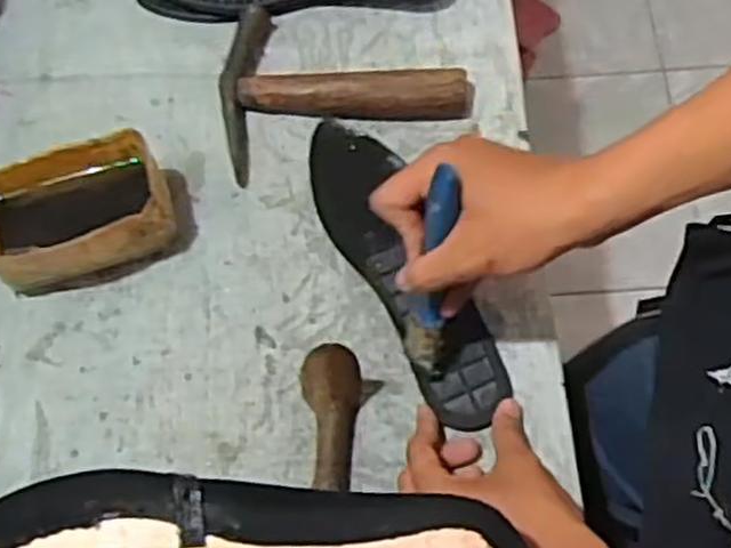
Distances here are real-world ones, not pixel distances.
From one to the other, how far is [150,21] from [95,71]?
61 millimetres

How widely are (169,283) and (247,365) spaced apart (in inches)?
3.32

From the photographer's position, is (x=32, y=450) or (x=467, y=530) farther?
(x=32, y=450)

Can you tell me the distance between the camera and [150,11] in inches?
27.87

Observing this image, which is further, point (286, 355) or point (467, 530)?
point (286, 355)

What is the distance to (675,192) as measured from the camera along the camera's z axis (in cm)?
42.9

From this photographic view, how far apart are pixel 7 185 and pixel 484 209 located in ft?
1.104

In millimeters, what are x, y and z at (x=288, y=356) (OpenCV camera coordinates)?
(-52, 56, 599)

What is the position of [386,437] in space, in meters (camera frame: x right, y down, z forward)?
(0.014, 0.107, 0.579)

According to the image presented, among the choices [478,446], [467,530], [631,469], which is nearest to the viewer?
[467,530]

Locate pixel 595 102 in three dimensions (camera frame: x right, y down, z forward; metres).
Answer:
(0.399, -0.298, 1.533)

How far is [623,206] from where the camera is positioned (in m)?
0.441

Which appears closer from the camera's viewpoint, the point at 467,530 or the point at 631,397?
the point at 467,530

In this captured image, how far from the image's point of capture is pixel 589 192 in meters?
0.446

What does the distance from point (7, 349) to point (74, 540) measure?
28.0 centimetres

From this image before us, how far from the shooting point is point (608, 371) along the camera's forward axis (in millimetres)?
661

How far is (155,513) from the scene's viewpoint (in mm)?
376

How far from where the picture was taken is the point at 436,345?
1.807 ft

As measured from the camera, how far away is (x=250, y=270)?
24.57 inches

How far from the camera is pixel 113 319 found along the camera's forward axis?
619 millimetres

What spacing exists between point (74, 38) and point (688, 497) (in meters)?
0.554

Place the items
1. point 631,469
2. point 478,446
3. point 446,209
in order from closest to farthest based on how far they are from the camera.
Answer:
point 446,209 → point 478,446 → point 631,469

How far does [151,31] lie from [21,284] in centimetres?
23.1
